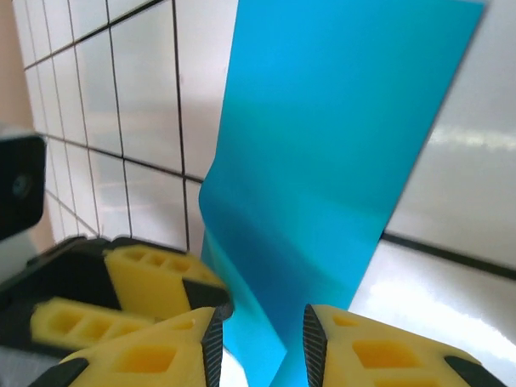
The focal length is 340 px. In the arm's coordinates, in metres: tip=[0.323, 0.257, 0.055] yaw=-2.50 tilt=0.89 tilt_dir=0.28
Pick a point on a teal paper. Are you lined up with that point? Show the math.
Teal paper: at (340, 76)
Spot straight below the gripper: (355, 277)
Error right in the picture ≈ -0.007 m
Error up in the picture ≈ 0.070 m
Picture right, in the arm's axes = (cos(yaw), sin(yaw)) = (cos(-2.50), sin(-2.50)) = (-0.801, -0.598)
Picture up, in the arm's axes = (-sin(yaw), cos(yaw)) = (0.598, -0.801)
Move = error right × picture right + error up × picture up = -0.007 × (-0.801, -0.598) + 0.070 × (0.598, -0.801) = (0.047, -0.052) m
New position = tip + move = (0.323, 0.257) + (0.047, -0.052) = (0.370, 0.205) m
Length of the move = √(0.047² + (-0.052)²) = 0.070 m
Lined up (within 0.02 m)? 0.070 ≥ 0.02, so no
